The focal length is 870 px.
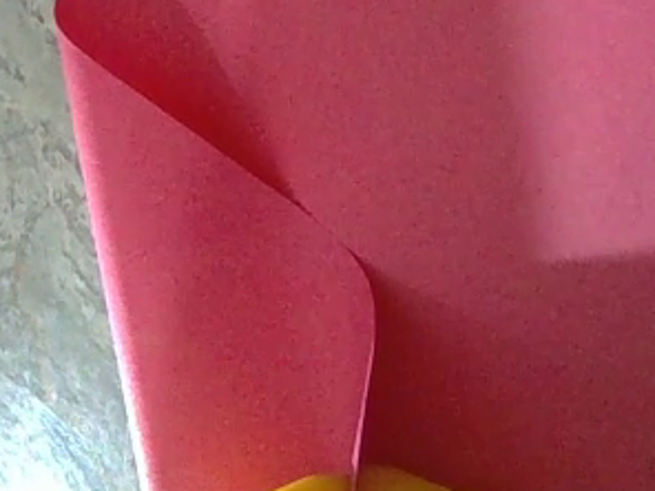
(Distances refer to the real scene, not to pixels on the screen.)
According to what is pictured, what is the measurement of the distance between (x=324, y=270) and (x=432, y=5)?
0.031 m

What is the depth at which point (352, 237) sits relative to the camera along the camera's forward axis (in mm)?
93

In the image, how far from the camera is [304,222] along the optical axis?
0.096 m

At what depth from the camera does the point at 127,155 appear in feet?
0.368

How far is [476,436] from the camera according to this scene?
8.6 cm

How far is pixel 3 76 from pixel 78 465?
63mm

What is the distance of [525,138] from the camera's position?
79 mm

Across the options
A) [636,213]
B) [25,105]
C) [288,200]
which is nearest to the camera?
[636,213]

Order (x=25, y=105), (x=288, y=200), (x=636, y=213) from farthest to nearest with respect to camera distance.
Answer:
(x=25, y=105), (x=288, y=200), (x=636, y=213)

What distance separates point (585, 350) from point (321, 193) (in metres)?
0.033

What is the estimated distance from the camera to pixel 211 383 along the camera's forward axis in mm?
106

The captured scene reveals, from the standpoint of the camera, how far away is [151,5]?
11.0 centimetres

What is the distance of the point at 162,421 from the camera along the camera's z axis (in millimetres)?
112

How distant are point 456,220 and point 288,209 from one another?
0.021m

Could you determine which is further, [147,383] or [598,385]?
[147,383]

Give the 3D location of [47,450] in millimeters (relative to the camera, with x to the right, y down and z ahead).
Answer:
(-45, 33, 143)

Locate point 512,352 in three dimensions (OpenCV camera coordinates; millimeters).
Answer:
(17, 10, 82)

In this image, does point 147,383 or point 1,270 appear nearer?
point 147,383

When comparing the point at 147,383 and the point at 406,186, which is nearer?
the point at 406,186

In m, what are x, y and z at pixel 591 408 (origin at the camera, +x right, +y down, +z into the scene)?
(0.024, 0.014, 0.078)

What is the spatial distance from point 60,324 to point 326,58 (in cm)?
6.8

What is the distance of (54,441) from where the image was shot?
14.1 cm
